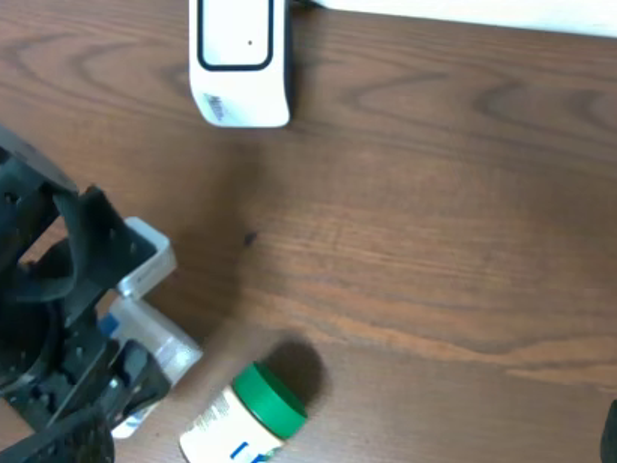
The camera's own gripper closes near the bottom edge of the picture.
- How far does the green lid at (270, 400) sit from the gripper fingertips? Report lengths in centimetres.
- 29.5 cm
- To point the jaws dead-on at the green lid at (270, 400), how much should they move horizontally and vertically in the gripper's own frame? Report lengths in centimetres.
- left: 6.1 cm and down: 17.8 cm
